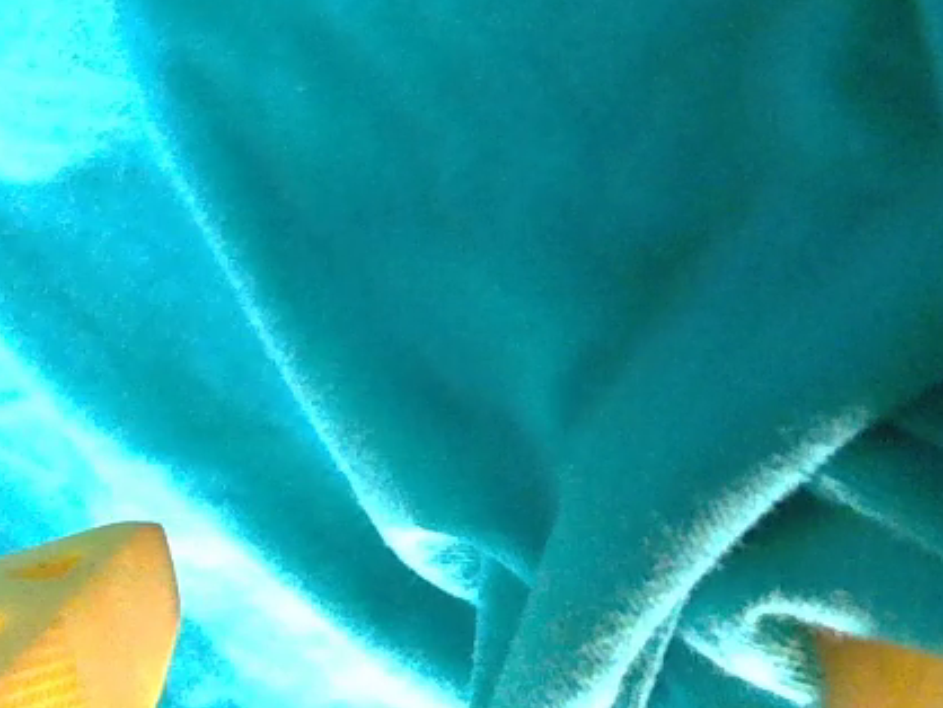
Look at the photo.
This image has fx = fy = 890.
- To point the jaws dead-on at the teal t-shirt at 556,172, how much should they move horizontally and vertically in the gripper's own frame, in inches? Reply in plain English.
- The offset is 0.2 in right and 1.6 in up.
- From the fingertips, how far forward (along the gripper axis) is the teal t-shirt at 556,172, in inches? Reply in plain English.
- The teal t-shirt at 556,172: 0.3 in.
